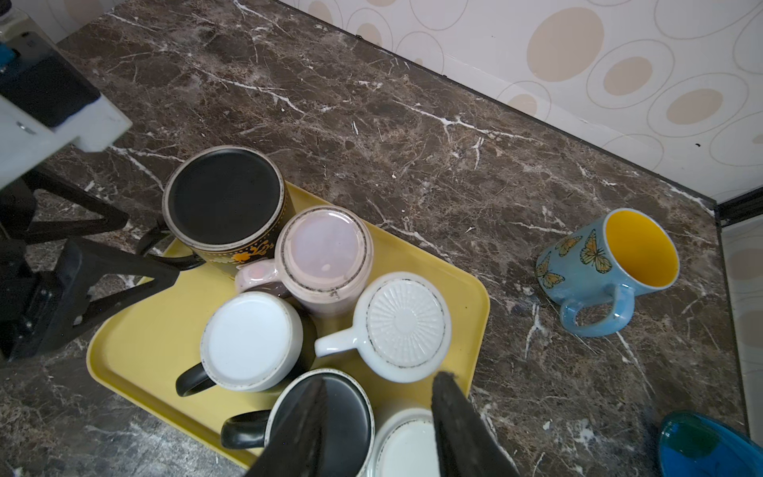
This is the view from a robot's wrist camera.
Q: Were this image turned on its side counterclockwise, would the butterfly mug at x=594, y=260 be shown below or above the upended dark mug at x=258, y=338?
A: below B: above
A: B
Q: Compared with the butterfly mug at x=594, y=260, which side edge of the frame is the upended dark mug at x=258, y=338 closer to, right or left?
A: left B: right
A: A
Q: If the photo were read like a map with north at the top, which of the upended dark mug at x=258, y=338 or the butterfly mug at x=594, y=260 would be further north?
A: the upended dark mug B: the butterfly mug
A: B
